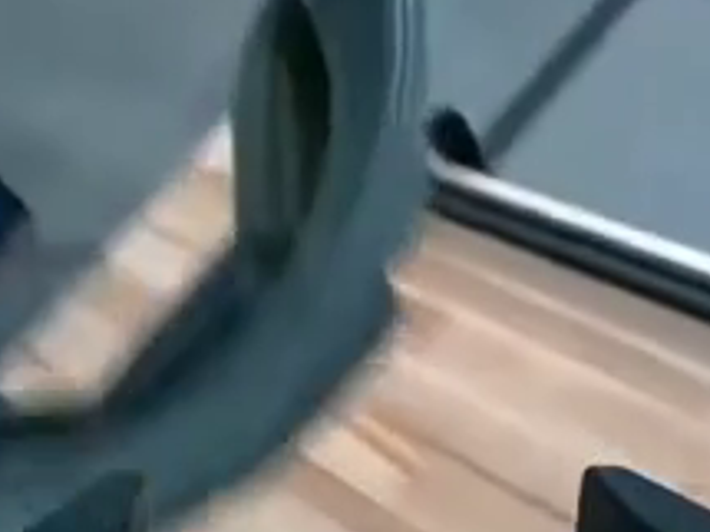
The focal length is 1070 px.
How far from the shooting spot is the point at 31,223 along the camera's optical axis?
95.66 inches

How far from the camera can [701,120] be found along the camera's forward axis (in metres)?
1.86

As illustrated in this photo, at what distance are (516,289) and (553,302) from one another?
0.03 m

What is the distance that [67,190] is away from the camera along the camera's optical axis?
2.46 meters

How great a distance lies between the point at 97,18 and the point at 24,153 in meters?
0.48

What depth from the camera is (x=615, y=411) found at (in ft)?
1.97

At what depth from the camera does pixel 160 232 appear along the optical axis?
839 mm

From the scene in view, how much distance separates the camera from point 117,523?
0.09 meters

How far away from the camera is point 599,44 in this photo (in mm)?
2070

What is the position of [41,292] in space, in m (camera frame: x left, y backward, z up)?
(0.672, -2.263, -0.057)

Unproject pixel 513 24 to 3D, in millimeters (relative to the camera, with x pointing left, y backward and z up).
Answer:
(-312, -2217, 478)

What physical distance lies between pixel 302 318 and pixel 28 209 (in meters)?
2.36

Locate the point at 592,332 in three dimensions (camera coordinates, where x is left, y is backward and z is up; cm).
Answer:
(-13.7, -63.7, -3.9)

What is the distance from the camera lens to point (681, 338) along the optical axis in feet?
2.01

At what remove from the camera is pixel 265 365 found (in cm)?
23.2
